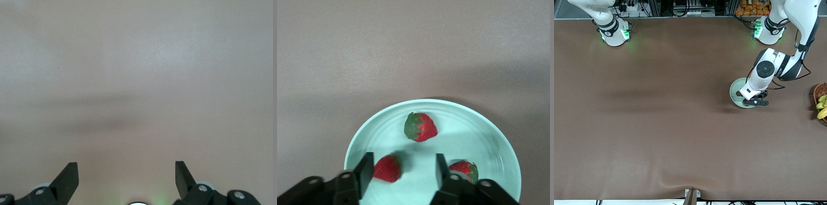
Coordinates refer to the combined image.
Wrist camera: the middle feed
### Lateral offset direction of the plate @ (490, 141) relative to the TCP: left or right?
right

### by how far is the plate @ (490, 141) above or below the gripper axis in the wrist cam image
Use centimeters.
2 cm up

